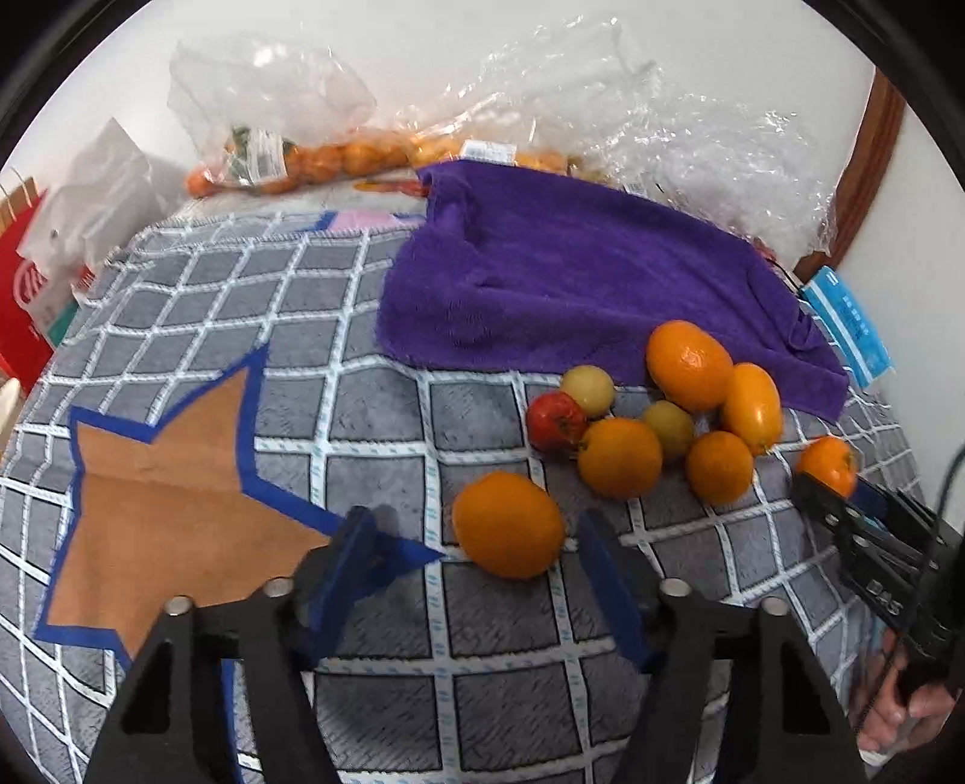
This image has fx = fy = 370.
depth check: moving the purple towel at (x=528, y=271) to the cloth at (x=460, y=673), does it go closer to the camera or farther from it?
A: farther
B: closer
Answer:
B: closer
For the cloth at (x=460, y=673) to reach the purple towel at (x=528, y=271), which vertical direction in the image does it need to move?
A: up
B: down
Answer:
A: up
Is the purple towel at (x=528, y=271) a place that the red tomato at (x=554, y=417) reaches by moving closer to the camera or farther from the camera?
A: farther
B: closer
Answer:
A: farther
The orange at (x=507, y=523) is fixed in place. Closer to the camera or farther from it: which way does the purple towel at (x=528, y=271) have to go to reach it?
A: farther
B: closer
Answer:
B: closer
Is the red tomato at (x=554, y=417) too wide to be grasped by fingers that can open only to 2.3 inches?
A: No
B: Yes
Answer:
A: No
